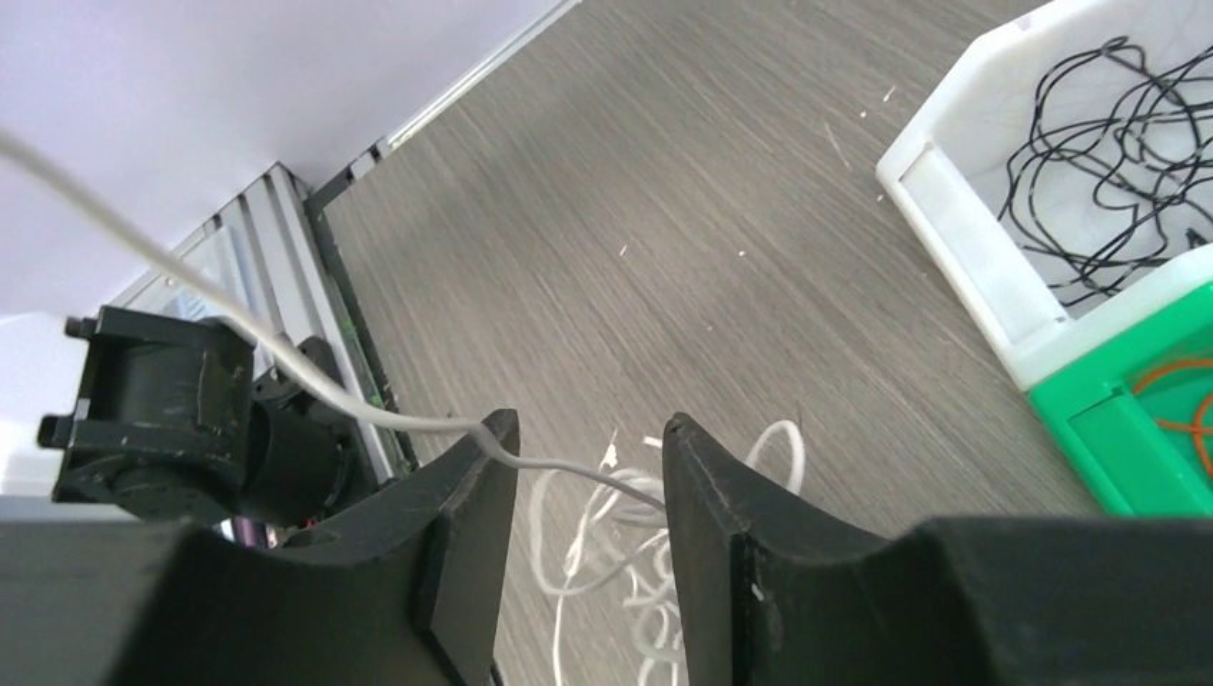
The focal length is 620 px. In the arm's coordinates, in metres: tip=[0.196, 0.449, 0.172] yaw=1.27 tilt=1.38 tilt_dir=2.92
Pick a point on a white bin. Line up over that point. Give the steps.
White bin: at (941, 170)
Spot straight below the gripper: (721, 543)
Gap right in the picture ≈ 0.118 m
Gap up in the picture ≈ 0.134 m
Picture right, in the arm's axes = (cos(yaw), sin(yaw)) = (cos(1.27), sin(1.27)) = (0.296, 0.955)
Picture up, in the arm's axes = (-sin(yaw), cos(yaw)) = (-0.955, 0.296)
Move = gap right · picture right + gap up · picture up = 0.118 · (0.296, 0.955) + 0.134 · (-0.955, 0.296) = (-0.093, 0.152) m
Target = tip + move = (0.196, 0.449) + (-0.093, 0.152) = (0.103, 0.601) m
Distance to move = √((-0.093)² + 0.152²) = 0.178 m
Lined up before the move (within 0.02 m)? 0.178 ≥ 0.02, so no
